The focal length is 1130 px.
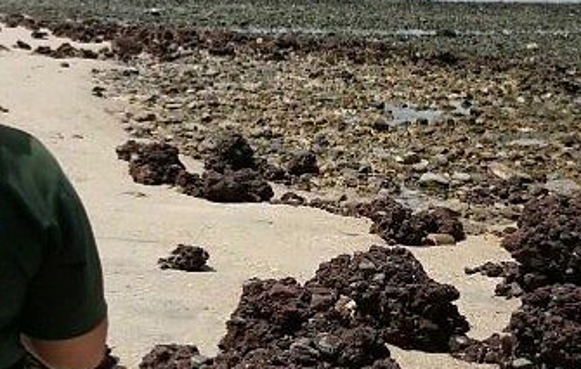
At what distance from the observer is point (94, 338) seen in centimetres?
230

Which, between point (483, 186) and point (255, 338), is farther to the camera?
point (483, 186)

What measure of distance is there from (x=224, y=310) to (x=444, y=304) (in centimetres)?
127

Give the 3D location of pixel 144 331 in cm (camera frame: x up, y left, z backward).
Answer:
(-80, 79, -613)

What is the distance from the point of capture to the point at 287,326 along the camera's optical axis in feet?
18.1

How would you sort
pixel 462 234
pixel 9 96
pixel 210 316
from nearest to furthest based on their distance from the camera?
pixel 210 316, pixel 462 234, pixel 9 96

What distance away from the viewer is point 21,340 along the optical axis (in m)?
2.30

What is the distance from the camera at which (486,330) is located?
665 cm

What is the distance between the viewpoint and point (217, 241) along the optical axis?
8.07m

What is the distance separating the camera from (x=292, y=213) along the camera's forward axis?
30.5ft

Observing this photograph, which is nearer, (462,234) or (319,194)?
(462,234)

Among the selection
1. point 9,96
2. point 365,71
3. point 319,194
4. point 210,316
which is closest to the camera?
point 210,316

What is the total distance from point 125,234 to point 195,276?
42.2 inches

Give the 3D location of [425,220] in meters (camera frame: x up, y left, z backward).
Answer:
(-0.28, -1.04, -8.87)

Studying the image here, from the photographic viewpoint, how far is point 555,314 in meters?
5.67

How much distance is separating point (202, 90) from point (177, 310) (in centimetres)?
1090

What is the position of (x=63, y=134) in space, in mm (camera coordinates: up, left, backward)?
(550, 2498, -12334)

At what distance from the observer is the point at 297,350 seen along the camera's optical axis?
4.95m

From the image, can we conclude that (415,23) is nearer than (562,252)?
No

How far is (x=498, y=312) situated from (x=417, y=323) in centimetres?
106

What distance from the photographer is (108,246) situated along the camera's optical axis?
7.71 metres

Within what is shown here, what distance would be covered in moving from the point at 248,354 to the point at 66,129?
8.08 metres

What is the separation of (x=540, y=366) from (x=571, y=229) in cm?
124
